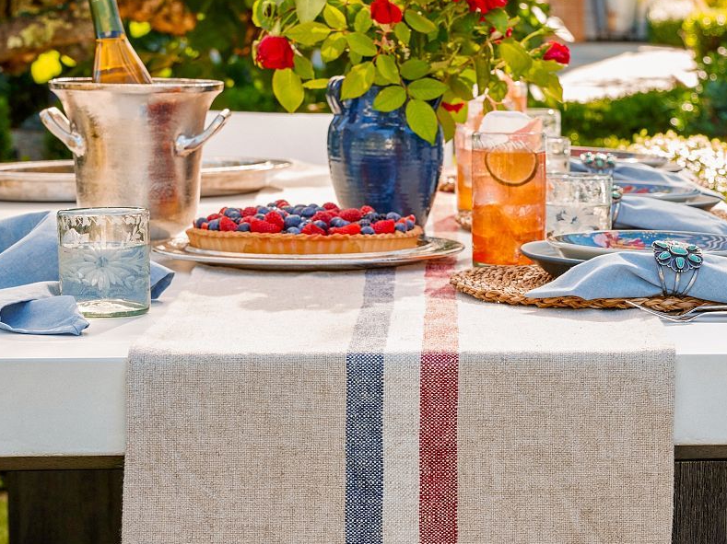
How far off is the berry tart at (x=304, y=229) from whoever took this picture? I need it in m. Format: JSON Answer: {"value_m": 2.200}
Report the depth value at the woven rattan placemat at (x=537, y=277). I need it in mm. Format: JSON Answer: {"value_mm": 2064}
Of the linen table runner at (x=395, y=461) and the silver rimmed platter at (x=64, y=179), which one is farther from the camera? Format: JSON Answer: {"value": "silver rimmed platter"}
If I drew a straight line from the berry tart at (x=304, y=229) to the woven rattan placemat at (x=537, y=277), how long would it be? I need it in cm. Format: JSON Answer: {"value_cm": 29.0}
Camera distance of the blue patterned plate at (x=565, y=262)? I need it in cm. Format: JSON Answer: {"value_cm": 200.7}
